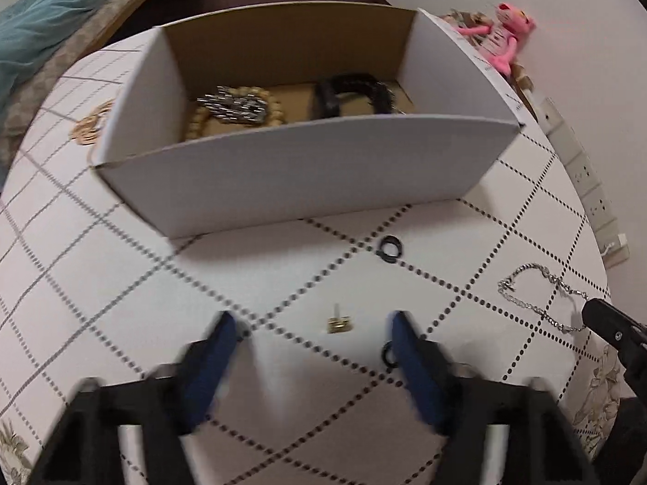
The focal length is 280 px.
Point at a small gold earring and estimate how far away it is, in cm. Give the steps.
Pixel: (337, 325)
Endpoints: (337, 303), (340, 332)
Span in pixels = sqrt((340 - 337)^2 + (332 - 303)^2) = 29 px
Actual span ≈ 1.4 cm
Depth = focal length * actual span / span in pixels = 280 * 1.4 / 29 = 13.5 cm
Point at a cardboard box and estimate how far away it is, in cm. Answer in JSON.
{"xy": [301, 169], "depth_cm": 10.6}
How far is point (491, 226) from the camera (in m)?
0.15
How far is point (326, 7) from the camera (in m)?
0.13
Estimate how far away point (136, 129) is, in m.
0.10
